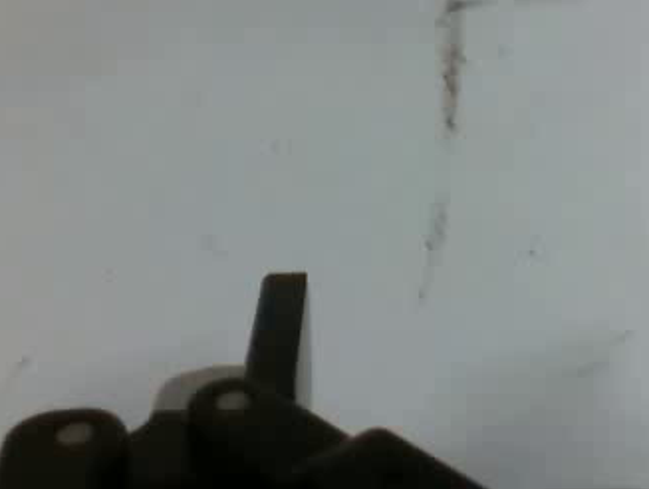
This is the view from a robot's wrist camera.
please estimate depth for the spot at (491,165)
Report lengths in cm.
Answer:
27.9 cm.
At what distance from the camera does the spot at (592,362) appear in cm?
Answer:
27.3 cm.
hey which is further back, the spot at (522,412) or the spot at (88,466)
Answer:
The spot at (522,412).
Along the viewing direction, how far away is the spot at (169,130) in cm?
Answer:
28.5 cm.
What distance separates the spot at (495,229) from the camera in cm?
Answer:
27.7 cm.
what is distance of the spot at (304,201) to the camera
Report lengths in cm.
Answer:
28.1 cm.
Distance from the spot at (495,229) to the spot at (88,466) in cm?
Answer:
16.7 cm.
